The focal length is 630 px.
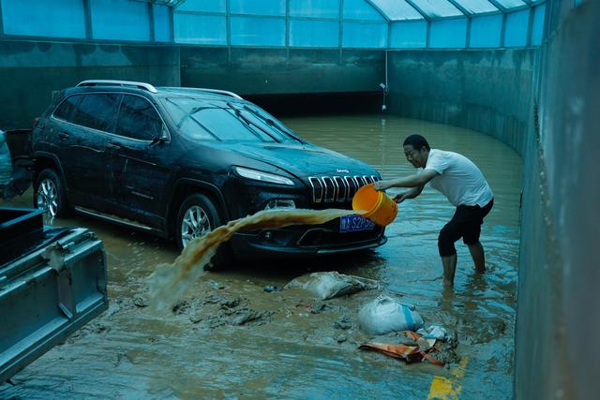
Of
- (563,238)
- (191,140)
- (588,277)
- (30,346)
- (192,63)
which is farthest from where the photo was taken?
(192,63)

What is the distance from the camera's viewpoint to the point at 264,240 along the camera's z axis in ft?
19.7

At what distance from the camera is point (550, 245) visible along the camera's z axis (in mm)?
1291

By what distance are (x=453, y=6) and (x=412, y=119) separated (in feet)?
14.2

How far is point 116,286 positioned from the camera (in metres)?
5.99

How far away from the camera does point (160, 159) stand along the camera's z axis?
22.0 ft

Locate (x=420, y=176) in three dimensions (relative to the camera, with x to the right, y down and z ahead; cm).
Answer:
(113, -22, 593)

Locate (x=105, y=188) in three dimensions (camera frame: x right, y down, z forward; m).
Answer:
(-2.27, -0.13, 7.38)

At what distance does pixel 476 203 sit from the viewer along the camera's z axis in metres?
6.12

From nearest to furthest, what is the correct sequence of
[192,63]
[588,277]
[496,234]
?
1. [588,277]
2. [496,234]
3. [192,63]

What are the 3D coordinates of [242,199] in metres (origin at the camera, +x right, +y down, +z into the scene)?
(-0.55, -0.01, 6.02)

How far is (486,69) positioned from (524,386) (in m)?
18.5

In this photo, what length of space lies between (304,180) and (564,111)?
4.70 metres

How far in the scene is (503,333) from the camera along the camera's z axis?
4.96 meters

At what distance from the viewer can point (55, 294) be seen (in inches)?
144

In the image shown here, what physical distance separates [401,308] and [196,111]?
3.51 metres

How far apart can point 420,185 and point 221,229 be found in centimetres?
196

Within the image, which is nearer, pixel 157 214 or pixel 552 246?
pixel 552 246

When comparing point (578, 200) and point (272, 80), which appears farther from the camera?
point (272, 80)

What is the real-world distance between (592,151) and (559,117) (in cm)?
66

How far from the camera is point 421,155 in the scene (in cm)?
613

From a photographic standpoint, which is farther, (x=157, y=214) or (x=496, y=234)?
(x=496, y=234)

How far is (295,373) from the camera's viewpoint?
421 cm
